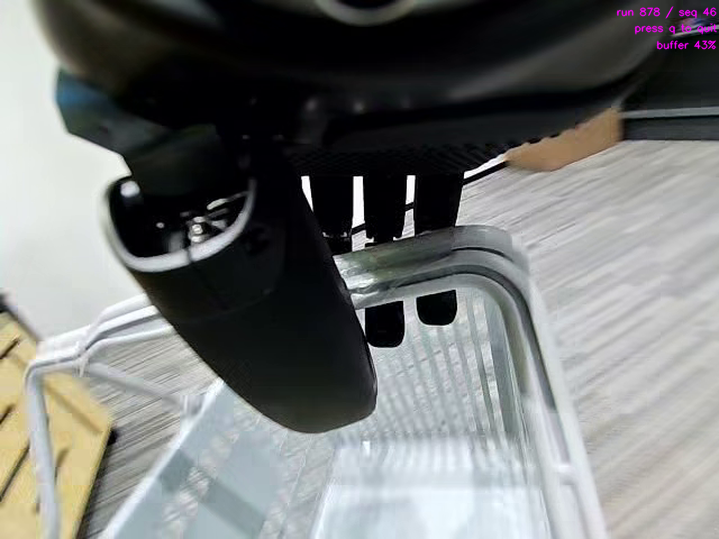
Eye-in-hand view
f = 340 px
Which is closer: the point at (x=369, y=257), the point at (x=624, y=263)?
the point at (x=369, y=257)
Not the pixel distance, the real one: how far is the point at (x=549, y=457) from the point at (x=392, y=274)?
roughly 87 millimeters
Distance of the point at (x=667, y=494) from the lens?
roughly 570 millimeters
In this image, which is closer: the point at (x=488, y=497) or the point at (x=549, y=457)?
the point at (x=549, y=457)
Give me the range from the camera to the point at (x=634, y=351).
roughly 849 millimeters
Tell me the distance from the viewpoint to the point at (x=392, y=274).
roughly 117 millimeters
